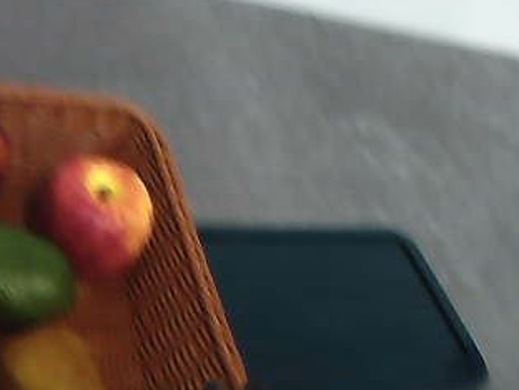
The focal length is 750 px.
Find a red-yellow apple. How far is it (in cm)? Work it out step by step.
Pixel: (95, 207)
Edges: (56, 170), (138, 255)
Span in the image = sqrt((138 - 56)^2 + (255 - 170)^2) = 118 px
True span: about 7.0 cm
Depth = focal length * true span / span in the image = 750 * 7.0 / 118 = 44.5 cm
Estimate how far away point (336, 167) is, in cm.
71.6
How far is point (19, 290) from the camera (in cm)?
40.6
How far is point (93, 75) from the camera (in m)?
0.647
